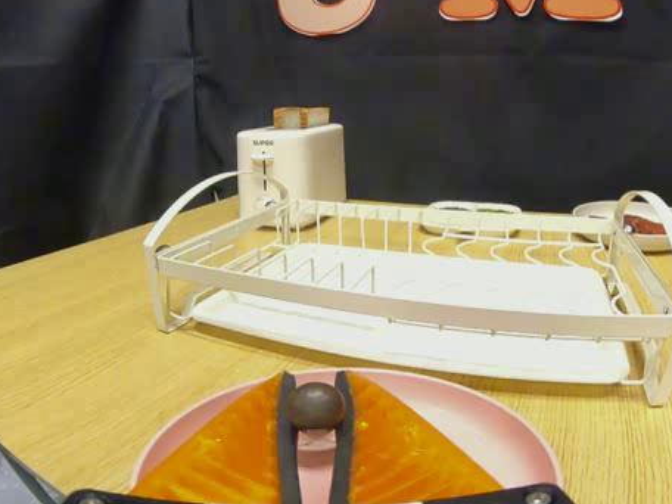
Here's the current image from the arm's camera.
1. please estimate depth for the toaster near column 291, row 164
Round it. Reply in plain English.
Along the camera's viewing axis, the toaster near column 291, row 164 is 65 cm out.
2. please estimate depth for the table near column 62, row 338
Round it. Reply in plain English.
Along the camera's viewing axis, the table near column 62, row 338 is 37 cm out.
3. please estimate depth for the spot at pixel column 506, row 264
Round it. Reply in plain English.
Along the camera's viewing axis, the spot at pixel column 506, row 264 is 52 cm out.
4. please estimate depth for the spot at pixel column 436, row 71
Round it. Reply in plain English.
Along the camera's viewing axis, the spot at pixel column 436, row 71 is 85 cm out.
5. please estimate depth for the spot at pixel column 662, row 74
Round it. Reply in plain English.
Along the camera's viewing axis, the spot at pixel column 662, row 74 is 66 cm out.
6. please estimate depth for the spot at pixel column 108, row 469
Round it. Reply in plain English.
Along the camera's viewing axis, the spot at pixel column 108, row 469 is 23 cm out.
